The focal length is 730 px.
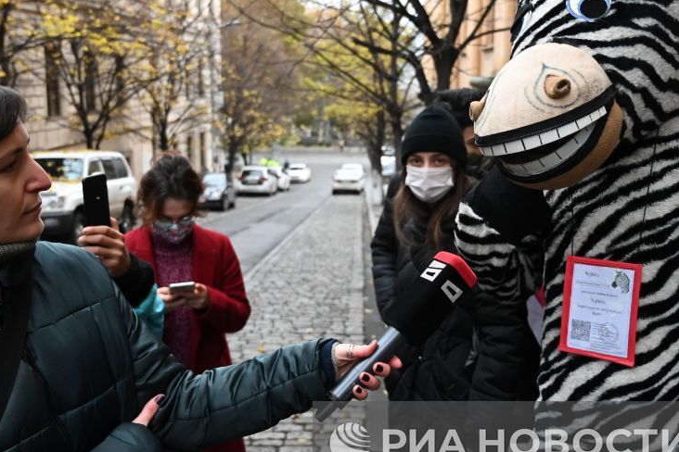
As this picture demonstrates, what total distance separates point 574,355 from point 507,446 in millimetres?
1103

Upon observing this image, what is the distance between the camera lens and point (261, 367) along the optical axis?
184 cm

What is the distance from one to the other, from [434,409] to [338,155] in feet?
248

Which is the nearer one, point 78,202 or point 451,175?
point 451,175

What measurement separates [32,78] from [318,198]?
16345 mm

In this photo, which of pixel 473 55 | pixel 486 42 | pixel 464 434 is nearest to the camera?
pixel 464 434

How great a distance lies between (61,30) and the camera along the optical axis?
13700 millimetres

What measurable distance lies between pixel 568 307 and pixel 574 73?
621 millimetres

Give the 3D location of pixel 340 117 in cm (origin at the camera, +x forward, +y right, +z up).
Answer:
(3156, 7, 471)

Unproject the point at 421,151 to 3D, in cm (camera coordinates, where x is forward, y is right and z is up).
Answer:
(308, 35, 32)

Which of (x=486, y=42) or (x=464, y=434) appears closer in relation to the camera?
(x=464, y=434)

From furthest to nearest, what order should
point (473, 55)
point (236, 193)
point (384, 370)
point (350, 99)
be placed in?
point (236, 193) > point (473, 55) > point (350, 99) > point (384, 370)

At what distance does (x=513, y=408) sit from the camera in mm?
2661

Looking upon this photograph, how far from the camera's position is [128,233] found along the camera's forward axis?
3.56m

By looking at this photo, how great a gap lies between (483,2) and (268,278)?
6.35 metres

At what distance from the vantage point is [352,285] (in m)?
10.7

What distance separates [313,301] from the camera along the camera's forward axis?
9519 millimetres

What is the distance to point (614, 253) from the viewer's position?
1.84m

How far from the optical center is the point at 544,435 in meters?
1.99

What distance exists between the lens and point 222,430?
1820mm

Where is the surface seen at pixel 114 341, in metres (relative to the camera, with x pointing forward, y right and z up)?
(1.73, -0.52, -0.27)

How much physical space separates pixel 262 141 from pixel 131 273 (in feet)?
134

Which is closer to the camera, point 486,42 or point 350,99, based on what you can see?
point 350,99
